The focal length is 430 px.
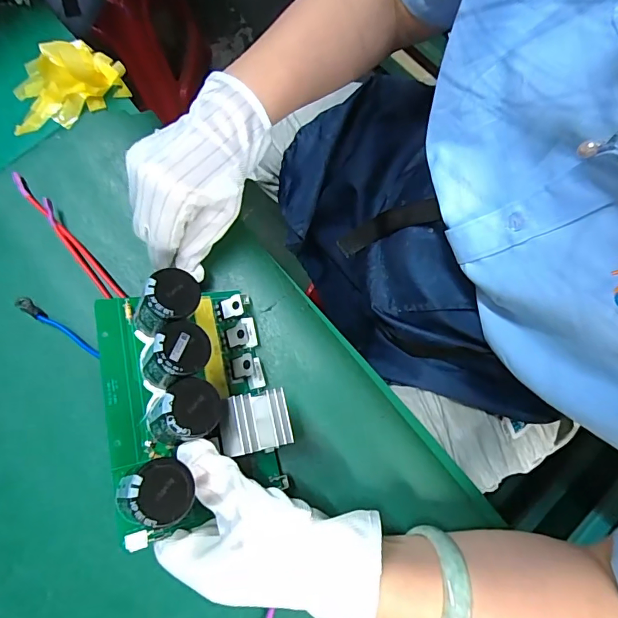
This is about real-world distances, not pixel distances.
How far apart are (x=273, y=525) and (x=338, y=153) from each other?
0.453 m

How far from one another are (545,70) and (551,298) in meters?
0.138

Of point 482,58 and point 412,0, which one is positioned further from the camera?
point 412,0

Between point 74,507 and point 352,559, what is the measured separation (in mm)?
217

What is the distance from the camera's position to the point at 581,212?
25.7cm

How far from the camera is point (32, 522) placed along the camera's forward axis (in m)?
0.324

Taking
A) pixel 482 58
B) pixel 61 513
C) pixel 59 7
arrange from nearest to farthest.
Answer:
pixel 482 58 < pixel 61 513 < pixel 59 7

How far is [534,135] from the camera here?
0.271 metres

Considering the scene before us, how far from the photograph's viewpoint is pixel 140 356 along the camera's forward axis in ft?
0.977

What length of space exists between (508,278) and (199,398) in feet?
0.734

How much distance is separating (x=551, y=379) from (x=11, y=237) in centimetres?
42.8

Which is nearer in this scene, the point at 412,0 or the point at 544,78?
the point at 544,78

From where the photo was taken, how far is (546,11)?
0.245 metres

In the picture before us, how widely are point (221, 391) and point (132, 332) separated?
76mm

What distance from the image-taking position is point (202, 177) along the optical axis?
291 mm

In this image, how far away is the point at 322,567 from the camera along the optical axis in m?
0.246

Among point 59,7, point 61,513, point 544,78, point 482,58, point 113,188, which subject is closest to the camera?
point 544,78

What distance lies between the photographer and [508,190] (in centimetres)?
30.0

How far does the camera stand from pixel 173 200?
285 millimetres

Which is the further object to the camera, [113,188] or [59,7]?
[59,7]

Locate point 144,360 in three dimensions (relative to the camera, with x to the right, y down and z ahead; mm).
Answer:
(-114, 35, 297)

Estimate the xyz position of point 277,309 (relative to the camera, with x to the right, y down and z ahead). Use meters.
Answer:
(-0.026, 0.000, 0.352)

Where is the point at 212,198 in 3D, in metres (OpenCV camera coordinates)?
(-0.067, -0.077, 0.296)
